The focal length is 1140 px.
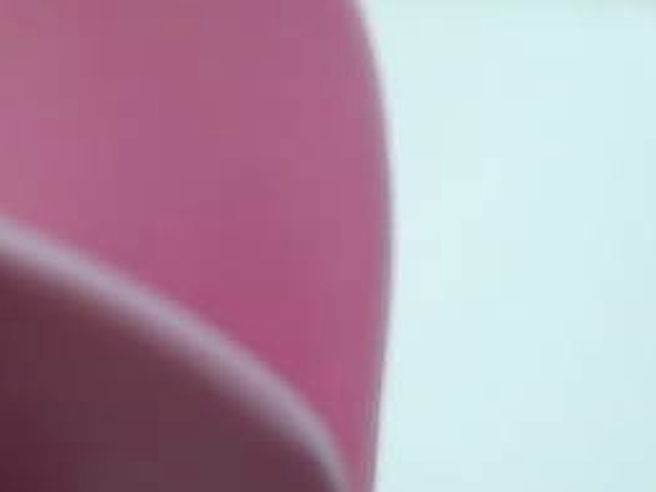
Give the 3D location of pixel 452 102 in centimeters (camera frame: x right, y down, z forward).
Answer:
(4.1, -4.7, 37.4)

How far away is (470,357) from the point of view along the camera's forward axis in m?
0.30

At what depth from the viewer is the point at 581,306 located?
319 millimetres

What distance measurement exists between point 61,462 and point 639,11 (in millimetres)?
382

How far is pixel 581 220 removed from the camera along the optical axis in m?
0.34

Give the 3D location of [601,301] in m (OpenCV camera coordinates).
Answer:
(0.075, 0.015, 0.321)

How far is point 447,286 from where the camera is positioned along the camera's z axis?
319mm

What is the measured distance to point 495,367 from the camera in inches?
11.87

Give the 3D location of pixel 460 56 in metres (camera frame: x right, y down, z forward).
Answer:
(0.046, -0.065, 0.390)

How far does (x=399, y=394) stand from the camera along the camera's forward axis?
29.3cm

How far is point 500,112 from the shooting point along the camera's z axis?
1.220ft

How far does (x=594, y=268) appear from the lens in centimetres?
32.9

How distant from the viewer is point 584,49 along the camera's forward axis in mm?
400
